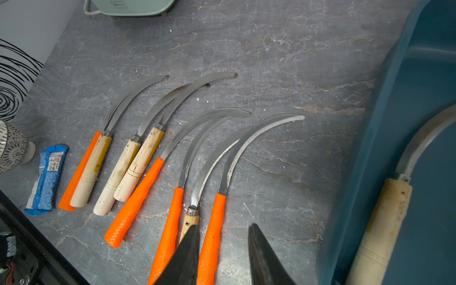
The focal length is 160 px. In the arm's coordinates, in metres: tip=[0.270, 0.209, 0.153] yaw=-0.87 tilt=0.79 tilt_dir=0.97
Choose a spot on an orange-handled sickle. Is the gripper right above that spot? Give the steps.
Orange-handled sickle: at (212, 217)
Where the gripper would land: (250, 210)
Gap right in the image ≈ -0.054 m
Gap up in the image ≈ -0.011 m
Image right, in the arm's axes = (cos(yaw), sin(yaw)) = (cos(-0.87), sin(-0.87)) = (0.645, -0.764)
Image up, in the arm's axes = (-sin(yaw), cos(yaw)) = (0.764, 0.645)
Move = gap right · image right + gap up · image up = -0.054 · (0.645, -0.764) + (-0.011) · (0.764, 0.645) = (-0.043, 0.034) m
Target = tip + move = (0.270, 0.209) + (-0.043, 0.034) = (0.227, 0.243) m
Distance to move = √((-0.043)² + 0.034²) = 0.055 m
Lined up (within 0.02 m)? 0.055 ≥ 0.02, so no
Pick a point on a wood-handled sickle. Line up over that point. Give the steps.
Wood-handled sickle: at (385, 222)
Where the gripper would land: (250, 210)
Gap right in the image ≈ 0.140 m
Gap up in the image ≈ -0.004 m
Image right, in the arm's axes = (cos(yaw), sin(yaw)) = (cos(-0.87), sin(-0.87)) = (0.645, -0.764)
Image up, in the arm's axes = (-sin(yaw), cos(yaw)) = (0.764, 0.645)
Move = gap right · image right + gap up · image up = 0.140 · (0.645, -0.764) + (-0.004) · (0.764, 0.645) = (0.087, -0.110) m
Target = tip + move = (0.270, 0.209) + (0.087, -0.110) = (0.357, 0.099) m
Distance to move = √(0.087² + (-0.110)²) = 0.140 m
Lined up before the move (within 0.02 m)? 0.140 ≥ 0.02, so no
